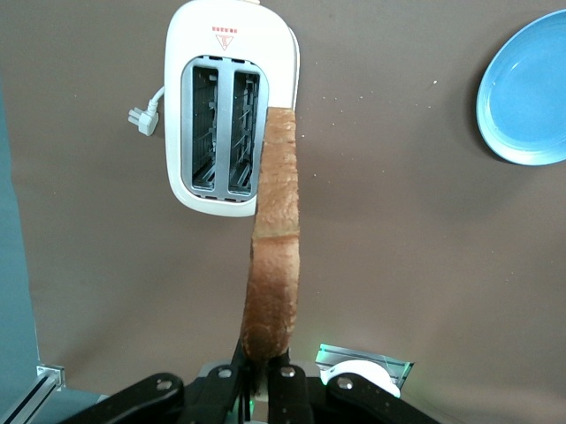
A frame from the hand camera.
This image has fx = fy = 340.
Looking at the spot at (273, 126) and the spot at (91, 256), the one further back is the spot at (91, 256).
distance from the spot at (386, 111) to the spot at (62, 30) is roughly 47 centimetres
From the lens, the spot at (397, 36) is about 46 centimetres away.
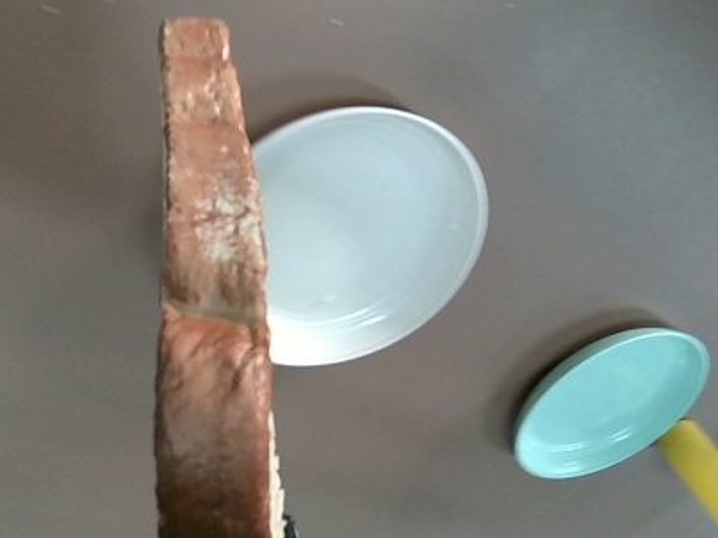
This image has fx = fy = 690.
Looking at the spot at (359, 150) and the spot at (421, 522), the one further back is the spot at (421, 522).
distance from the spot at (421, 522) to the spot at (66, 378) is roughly 43 centimetres
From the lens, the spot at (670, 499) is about 90 centimetres away.
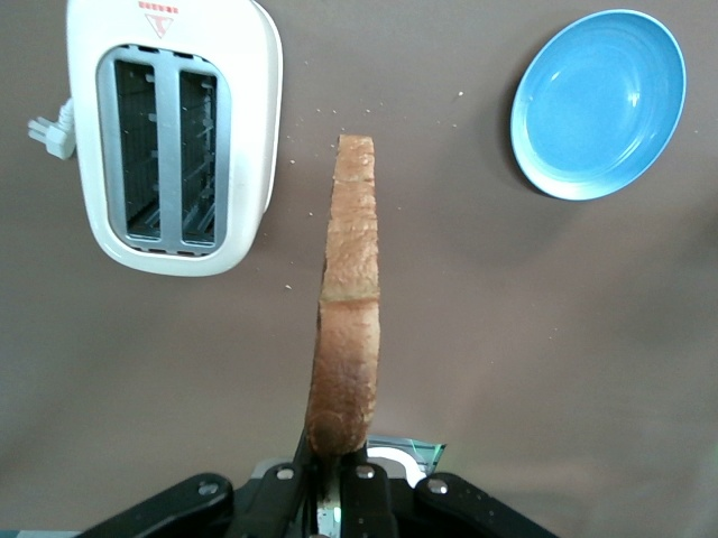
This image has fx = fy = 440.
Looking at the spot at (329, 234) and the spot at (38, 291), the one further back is the spot at (38, 291).
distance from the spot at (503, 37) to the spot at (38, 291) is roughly 61 centimetres
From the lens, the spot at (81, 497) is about 68 centimetres away.
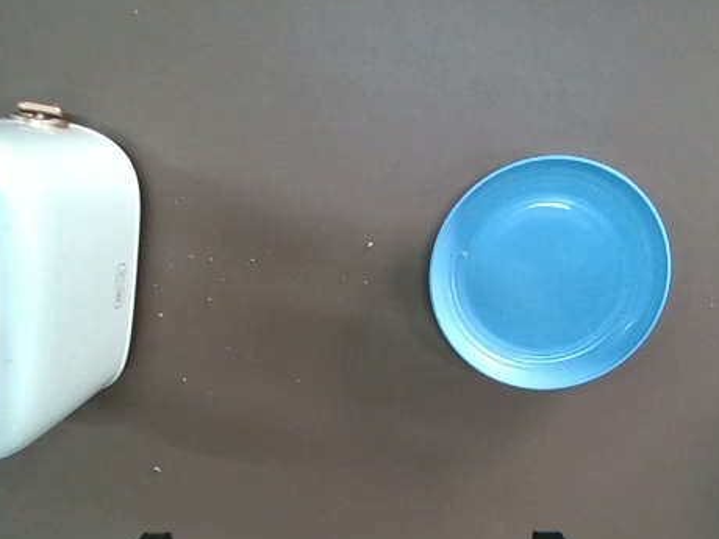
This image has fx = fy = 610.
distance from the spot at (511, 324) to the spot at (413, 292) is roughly 9 centimetres
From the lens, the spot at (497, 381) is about 54 centimetres away.
